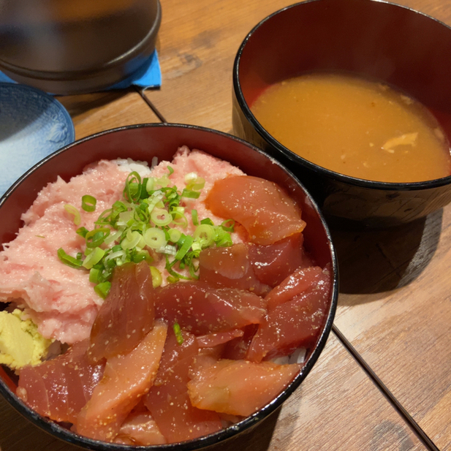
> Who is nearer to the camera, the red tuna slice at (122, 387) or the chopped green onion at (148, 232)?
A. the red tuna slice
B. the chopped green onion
A.
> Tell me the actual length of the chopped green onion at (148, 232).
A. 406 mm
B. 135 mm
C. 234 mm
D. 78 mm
D.
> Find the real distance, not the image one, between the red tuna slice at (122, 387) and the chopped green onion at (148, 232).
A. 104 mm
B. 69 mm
B.
